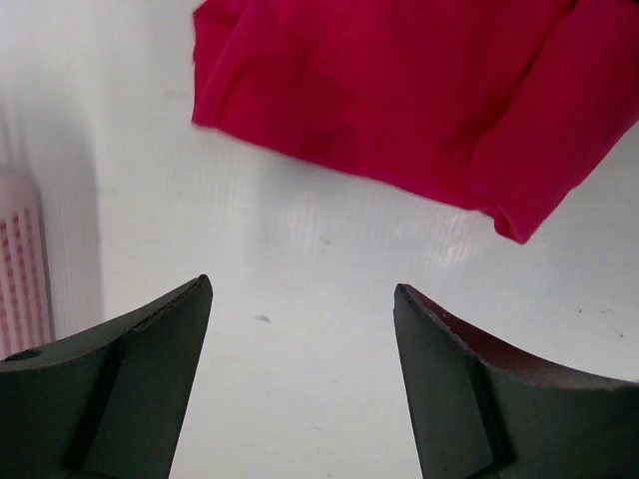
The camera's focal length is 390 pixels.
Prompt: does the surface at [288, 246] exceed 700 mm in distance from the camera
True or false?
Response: False

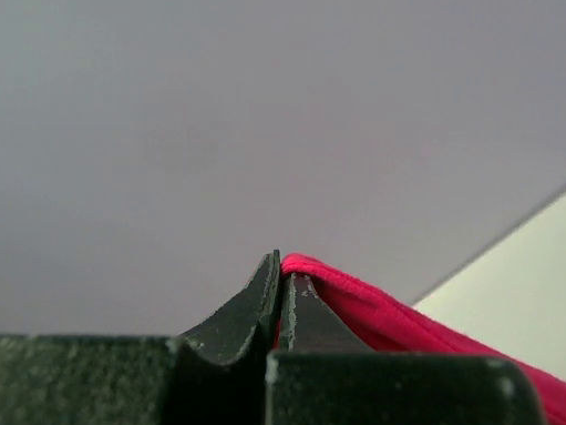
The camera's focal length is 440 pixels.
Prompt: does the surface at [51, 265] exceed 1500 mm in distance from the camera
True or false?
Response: False

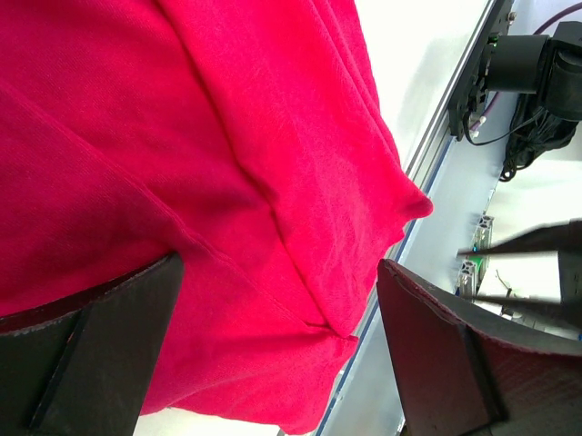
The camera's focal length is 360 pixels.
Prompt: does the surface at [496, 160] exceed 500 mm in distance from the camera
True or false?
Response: True

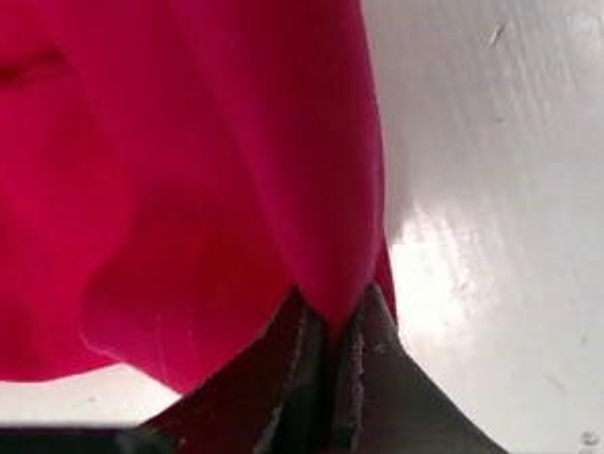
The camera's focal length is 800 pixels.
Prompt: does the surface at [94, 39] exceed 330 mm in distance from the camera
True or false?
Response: False

